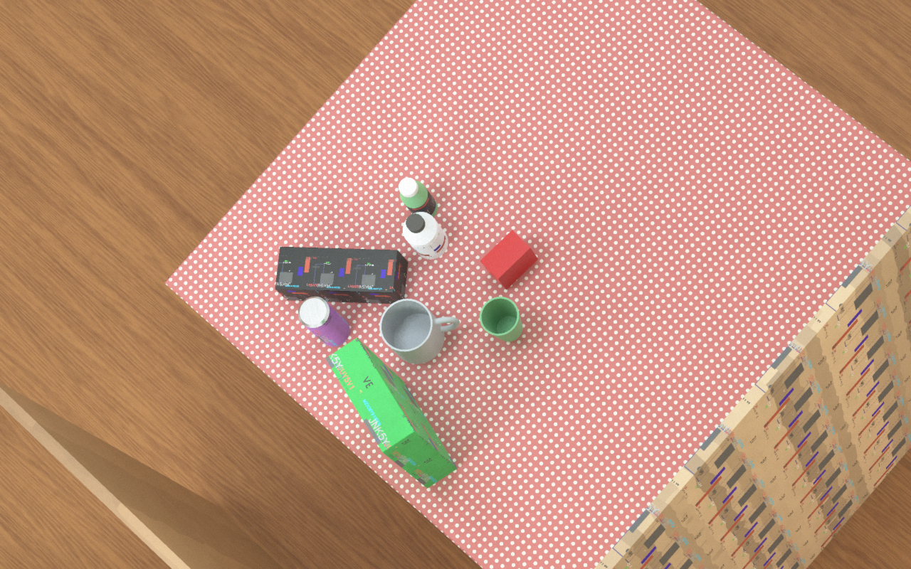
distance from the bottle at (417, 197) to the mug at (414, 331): 0.22 metres
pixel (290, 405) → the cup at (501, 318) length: 1.13 metres
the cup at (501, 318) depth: 3.92 metres
